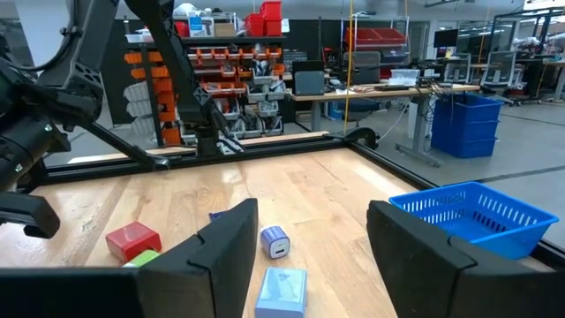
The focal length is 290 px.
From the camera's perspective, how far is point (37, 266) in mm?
362

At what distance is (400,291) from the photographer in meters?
0.080

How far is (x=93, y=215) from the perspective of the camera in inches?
18.51

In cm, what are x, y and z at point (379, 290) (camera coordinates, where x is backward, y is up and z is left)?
(-30.6, -14.1, -10.2)

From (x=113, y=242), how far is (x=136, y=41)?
2337mm

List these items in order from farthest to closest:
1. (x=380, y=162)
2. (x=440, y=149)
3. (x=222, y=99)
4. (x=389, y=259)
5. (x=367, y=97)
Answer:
1. (x=440, y=149)
2. (x=367, y=97)
3. (x=222, y=99)
4. (x=380, y=162)
5. (x=389, y=259)

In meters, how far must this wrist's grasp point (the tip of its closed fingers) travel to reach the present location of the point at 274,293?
0.196

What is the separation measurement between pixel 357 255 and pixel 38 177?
2.115ft

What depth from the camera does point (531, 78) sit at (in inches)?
197.52

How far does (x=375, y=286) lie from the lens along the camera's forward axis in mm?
311

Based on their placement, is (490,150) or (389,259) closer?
(389,259)

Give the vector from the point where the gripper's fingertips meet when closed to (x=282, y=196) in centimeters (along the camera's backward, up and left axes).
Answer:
(-40.9, -4.9, 1.2)

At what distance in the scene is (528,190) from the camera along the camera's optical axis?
90.57 inches

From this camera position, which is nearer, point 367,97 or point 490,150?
point 367,97

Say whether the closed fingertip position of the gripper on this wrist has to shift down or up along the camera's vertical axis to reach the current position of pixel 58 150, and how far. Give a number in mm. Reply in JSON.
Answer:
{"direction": "up", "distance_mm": 30}

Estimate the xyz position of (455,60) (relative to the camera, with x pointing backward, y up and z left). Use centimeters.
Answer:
(-481.7, 168.2, -291.1)

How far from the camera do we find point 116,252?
35.9cm

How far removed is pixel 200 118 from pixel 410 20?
552.3 cm

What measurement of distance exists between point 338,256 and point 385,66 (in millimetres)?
3688

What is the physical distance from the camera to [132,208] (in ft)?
1.614

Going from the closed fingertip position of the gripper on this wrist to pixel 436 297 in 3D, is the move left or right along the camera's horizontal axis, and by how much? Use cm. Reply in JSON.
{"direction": "right", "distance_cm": 2.4}

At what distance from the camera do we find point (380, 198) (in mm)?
499

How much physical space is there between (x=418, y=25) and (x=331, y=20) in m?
1.822

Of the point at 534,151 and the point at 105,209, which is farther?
the point at 534,151

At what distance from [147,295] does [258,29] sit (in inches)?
88.12

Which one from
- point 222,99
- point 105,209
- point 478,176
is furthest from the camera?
point 478,176

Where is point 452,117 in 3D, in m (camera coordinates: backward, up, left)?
(-2.950, 0.441, -1.751)
